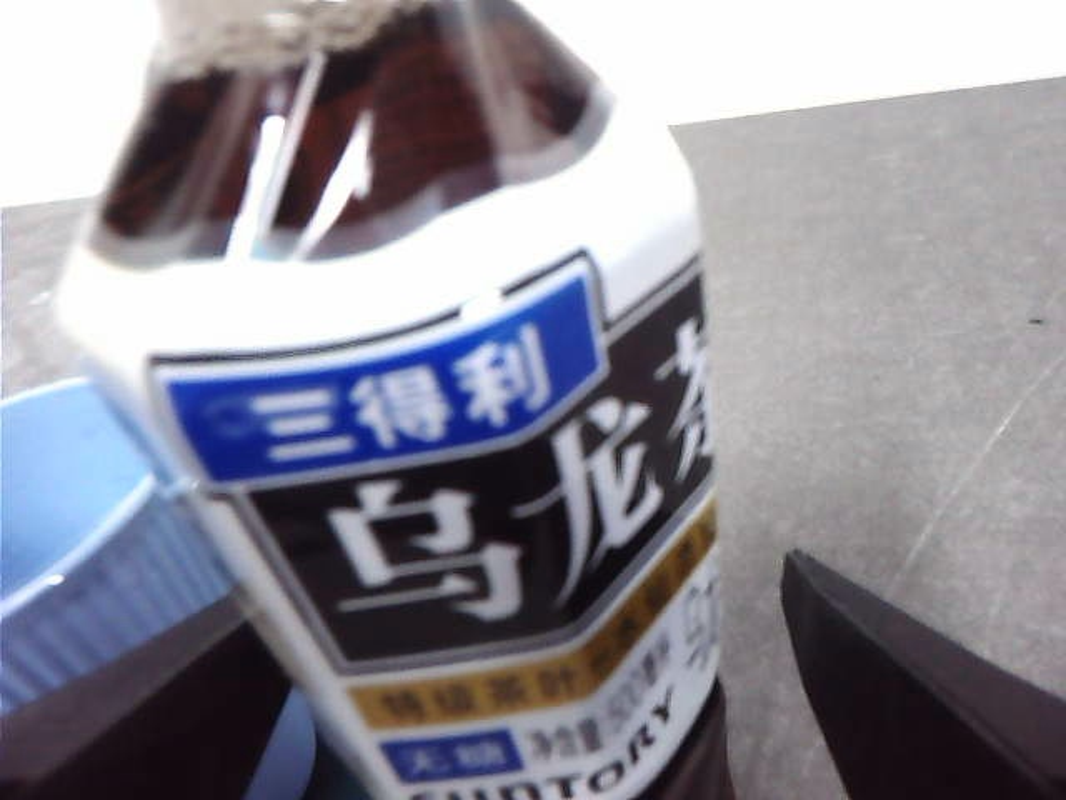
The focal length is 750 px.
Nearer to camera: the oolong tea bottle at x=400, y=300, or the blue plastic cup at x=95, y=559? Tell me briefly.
The oolong tea bottle is closest.

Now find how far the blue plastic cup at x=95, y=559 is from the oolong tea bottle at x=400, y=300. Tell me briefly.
roughly 10.5 cm

